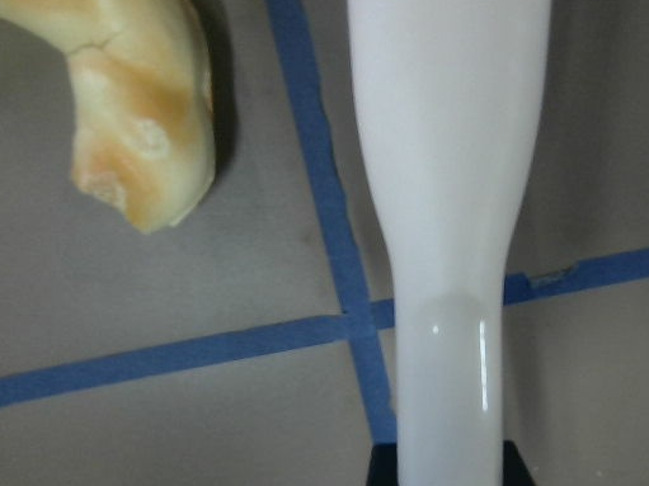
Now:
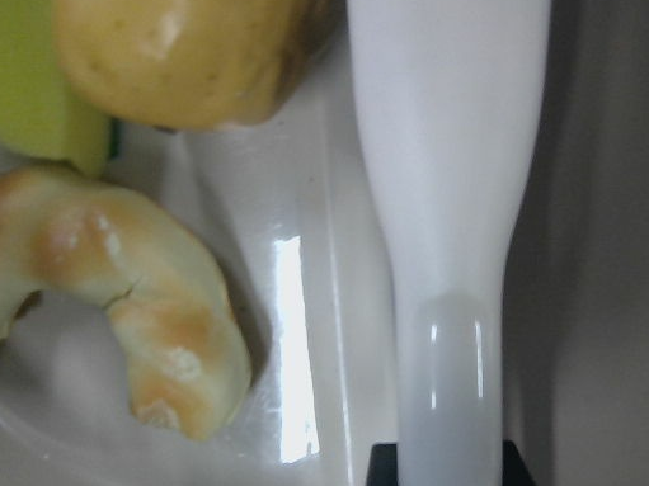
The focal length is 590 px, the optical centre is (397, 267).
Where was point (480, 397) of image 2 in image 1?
moved
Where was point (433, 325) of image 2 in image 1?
moved
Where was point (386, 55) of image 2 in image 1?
moved
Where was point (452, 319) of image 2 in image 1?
moved
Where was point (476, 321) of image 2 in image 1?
moved
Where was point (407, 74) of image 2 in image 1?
moved
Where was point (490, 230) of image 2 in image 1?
moved
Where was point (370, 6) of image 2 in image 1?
moved
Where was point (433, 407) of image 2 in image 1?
moved
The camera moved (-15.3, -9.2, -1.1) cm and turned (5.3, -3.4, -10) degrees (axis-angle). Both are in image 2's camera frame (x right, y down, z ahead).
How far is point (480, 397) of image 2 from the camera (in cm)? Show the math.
In image 1: it moved, so can't triangulate
Estimated depth ≈ 12.4 cm
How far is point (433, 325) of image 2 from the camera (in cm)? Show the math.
In image 1: it moved, so can't triangulate
Estimated depth ≈ 12.3 cm
